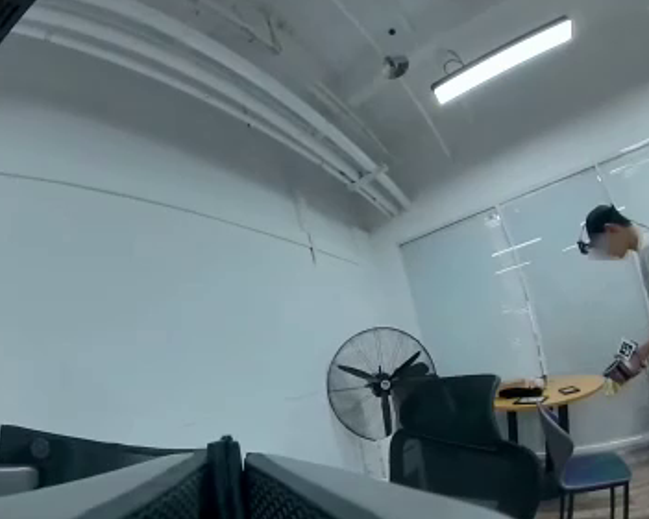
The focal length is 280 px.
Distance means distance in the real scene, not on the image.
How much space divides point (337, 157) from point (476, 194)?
5.337 ft

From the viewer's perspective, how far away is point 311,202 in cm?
268.8

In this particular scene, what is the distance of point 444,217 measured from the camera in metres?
3.17

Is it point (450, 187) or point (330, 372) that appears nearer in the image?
point (330, 372)

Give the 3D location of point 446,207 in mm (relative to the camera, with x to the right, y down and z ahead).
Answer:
(1323, -575, 3174)

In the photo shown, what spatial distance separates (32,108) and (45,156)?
35.3cm

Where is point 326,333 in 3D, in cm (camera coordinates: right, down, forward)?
(2.8, 54.0, 206.6)

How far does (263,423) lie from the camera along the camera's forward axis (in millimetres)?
1287

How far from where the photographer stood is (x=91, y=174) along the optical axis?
1022mm

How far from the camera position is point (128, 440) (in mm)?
713

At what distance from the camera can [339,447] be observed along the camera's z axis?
174.2 cm

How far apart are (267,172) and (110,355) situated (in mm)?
1858

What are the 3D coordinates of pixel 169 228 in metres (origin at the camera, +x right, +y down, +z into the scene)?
(-0.761, -0.188, 1.277)

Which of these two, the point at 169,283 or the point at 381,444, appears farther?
the point at 381,444

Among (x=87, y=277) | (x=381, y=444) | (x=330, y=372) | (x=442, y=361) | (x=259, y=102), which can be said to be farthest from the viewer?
(x=442, y=361)

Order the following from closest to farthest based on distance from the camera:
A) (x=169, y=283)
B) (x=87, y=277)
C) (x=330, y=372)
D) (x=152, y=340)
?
(x=87, y=277), (x=152, y=340), (x=169, y=283), (x=330, y=372)

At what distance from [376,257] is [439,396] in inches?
109.91

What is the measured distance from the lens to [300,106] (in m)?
1.74

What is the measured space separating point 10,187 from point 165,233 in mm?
747

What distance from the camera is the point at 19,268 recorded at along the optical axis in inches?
24.51

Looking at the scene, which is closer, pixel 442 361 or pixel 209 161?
pixel 209 161

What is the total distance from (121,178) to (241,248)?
2.583ft

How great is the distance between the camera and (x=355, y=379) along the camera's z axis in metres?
1.99
